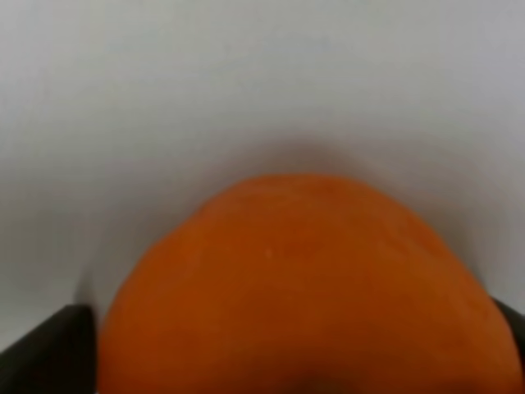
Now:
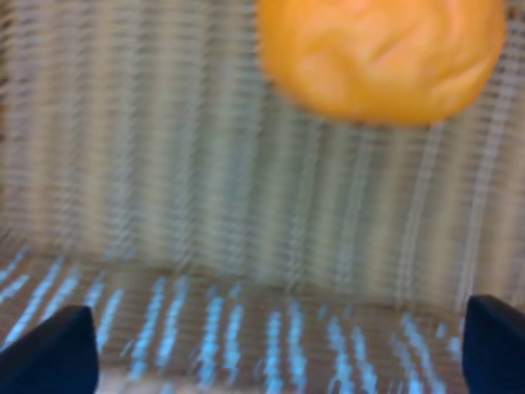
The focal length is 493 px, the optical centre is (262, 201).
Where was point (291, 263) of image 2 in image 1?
out of view
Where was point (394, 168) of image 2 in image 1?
out of view
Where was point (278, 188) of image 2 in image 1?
out of view
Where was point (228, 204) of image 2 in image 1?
out of view
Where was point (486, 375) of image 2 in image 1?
on the gripper
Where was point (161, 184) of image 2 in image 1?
out of view
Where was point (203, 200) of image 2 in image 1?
out of view
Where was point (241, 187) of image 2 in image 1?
out of view
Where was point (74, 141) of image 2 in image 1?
out of view
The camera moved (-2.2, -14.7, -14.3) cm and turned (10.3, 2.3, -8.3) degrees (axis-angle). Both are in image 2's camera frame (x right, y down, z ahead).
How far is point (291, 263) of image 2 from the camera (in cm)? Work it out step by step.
In image 1: out of view, so can't triangulate
Estimated depth ≈ 23.2 cm
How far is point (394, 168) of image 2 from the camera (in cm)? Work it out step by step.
In image 1: out of view, so can't triangulate
Estimated depth ≈ 22.1 cm
